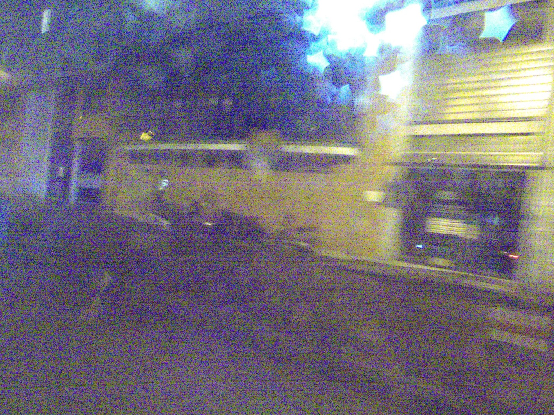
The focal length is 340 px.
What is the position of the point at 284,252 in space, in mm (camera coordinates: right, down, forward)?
(235, 1389, 10772)

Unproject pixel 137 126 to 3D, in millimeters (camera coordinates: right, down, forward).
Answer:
(-6284, -3533, 15315)

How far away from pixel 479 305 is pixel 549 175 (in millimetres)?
3767

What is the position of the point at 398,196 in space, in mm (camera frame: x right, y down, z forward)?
(3526, -309, 10022)

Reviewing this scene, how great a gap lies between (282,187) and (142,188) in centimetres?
803

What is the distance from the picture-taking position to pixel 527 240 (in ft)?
27.7

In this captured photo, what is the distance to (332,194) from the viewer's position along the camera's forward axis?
1103 cm

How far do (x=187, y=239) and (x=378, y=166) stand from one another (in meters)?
6.40

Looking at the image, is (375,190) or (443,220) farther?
(375,190)

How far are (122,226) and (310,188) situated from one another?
286 inches

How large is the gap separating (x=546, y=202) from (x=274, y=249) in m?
7.09

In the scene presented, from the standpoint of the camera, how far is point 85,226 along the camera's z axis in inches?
452

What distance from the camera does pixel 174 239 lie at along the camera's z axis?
10987mm

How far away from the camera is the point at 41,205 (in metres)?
17.8

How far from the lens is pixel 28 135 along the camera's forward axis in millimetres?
23630

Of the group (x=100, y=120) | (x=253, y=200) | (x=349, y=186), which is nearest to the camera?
(x=349, y=186)

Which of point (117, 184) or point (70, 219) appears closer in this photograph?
point (70, 219)

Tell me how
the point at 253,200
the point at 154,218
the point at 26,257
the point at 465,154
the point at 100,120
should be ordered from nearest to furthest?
the point at 26,257, the point at 465,154, the point at 253,200, the point at 154,218, the point at 100,120

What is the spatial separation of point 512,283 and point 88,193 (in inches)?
879

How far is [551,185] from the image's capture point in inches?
324

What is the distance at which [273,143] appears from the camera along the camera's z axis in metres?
11.4

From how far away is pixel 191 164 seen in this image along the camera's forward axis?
14455 mm

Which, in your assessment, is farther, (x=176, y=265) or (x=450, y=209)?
(x=450, y=209)
